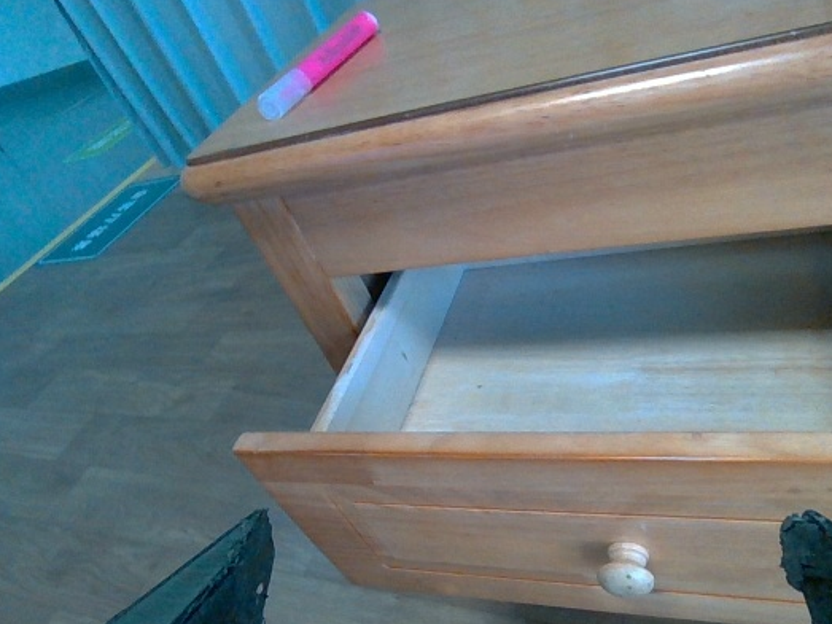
Does the round pale knob at <625, 577> appear to the left or to the right of the pink marker at <358, 31> in the frame?
1: left 2: right
-> 2
Is the drawer at <524, 417> farther from the gripper's fingertips than 50 centimetres, taking the shortest straight path?
1: No 2: Yes
-> 1
As seen in the frame, should the round pale knob at <625, 577> be carried up or down to reach the pink marker at <358, 31>?
1: up 2: down
-> 1
Taking the round pale knob at <625, 577> as the reference, is the pink marker at <358, 31> farther or closer from the camera's point of view?
1: closer 2: farther
-> 2
